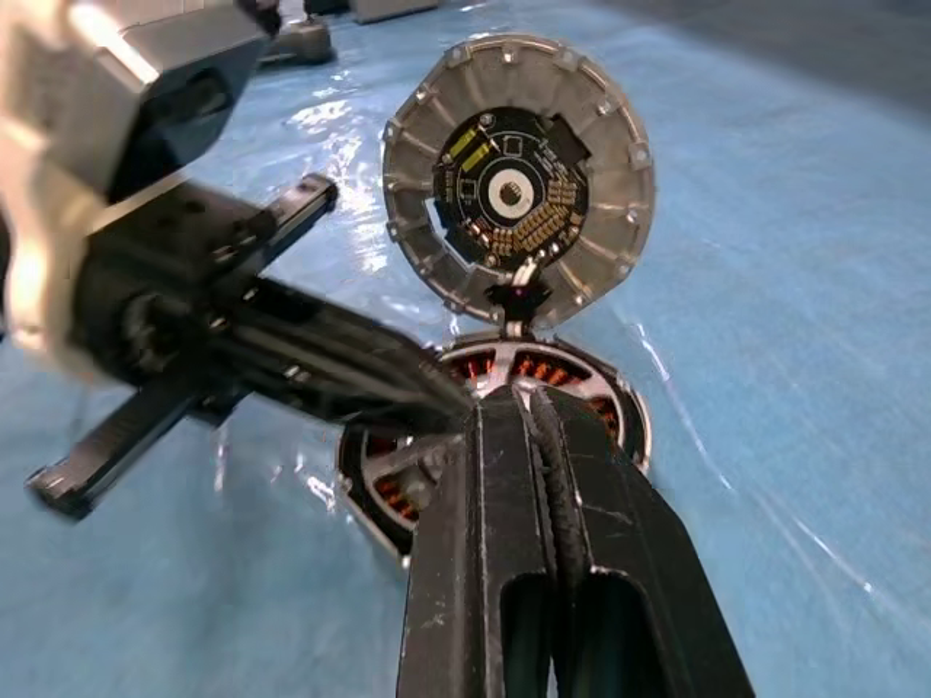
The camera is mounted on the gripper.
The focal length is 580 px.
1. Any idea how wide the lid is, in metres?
Approximately 0.087m.
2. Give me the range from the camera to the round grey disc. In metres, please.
Approximately 0.162m.
